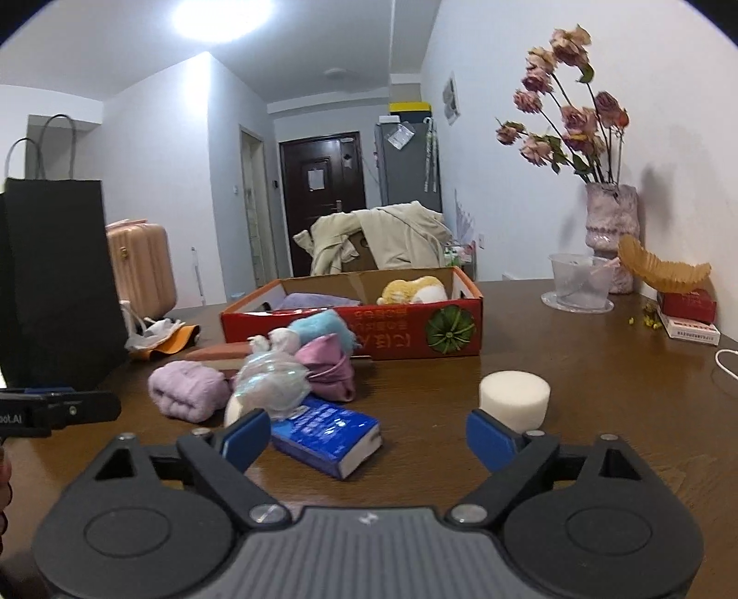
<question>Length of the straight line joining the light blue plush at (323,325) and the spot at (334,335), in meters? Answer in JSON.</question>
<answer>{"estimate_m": 0.021}</answer>
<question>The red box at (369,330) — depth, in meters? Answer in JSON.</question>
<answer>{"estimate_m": 0.404}</answer>
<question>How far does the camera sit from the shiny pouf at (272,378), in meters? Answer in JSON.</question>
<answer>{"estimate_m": 0.258}</answer>
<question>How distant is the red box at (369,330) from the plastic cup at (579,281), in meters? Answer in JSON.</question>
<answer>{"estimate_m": 0.386}</answer>
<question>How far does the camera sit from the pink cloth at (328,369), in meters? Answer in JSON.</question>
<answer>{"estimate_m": 0.322}</answer>
